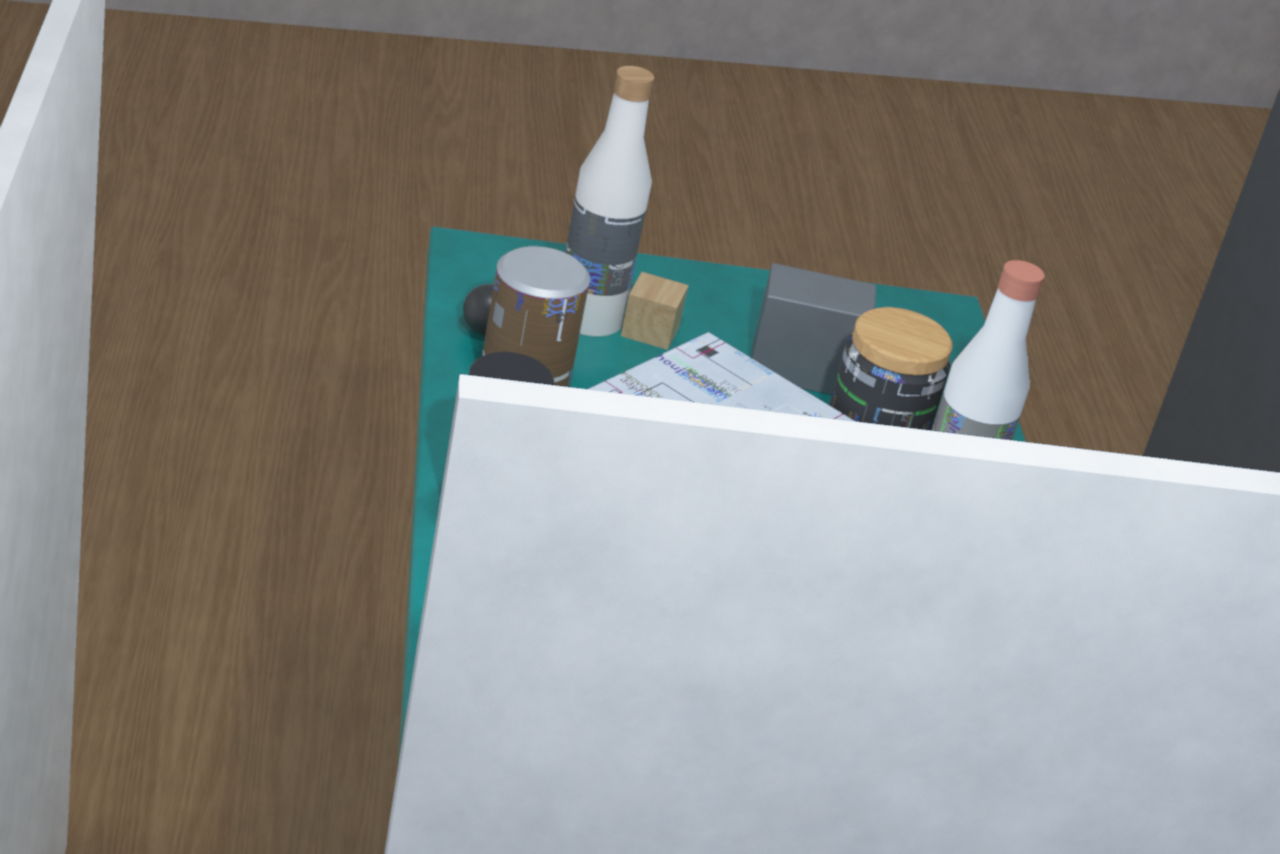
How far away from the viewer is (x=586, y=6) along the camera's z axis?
428.0 centimetres

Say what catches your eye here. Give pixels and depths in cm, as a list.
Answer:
- block (808, 324): 183.5 cm
- bottle (613, 204): 181.0 cm

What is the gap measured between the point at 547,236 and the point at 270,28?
2.730 feet

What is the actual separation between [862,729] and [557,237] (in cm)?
253.9

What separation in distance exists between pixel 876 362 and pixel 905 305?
33.2 centimetres

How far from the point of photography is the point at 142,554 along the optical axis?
2838 millimetres

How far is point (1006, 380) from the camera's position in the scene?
64.68 inches

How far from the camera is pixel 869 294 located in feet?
6.090

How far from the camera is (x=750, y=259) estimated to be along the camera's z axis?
3.759 m

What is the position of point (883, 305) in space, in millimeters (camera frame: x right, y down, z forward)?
(221, -110, 2012)

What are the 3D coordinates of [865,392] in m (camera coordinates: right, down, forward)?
(0.174, -0.027, 1.712)

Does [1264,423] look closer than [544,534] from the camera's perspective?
No

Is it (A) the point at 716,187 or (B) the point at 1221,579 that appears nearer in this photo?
(B) the point at 1221,579

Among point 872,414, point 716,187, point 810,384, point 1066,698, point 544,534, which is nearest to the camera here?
point 544,534

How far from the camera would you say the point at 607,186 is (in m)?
1.803

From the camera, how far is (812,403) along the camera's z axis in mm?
1732

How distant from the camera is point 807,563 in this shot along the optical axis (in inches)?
45.54

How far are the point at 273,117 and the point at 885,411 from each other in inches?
93.55
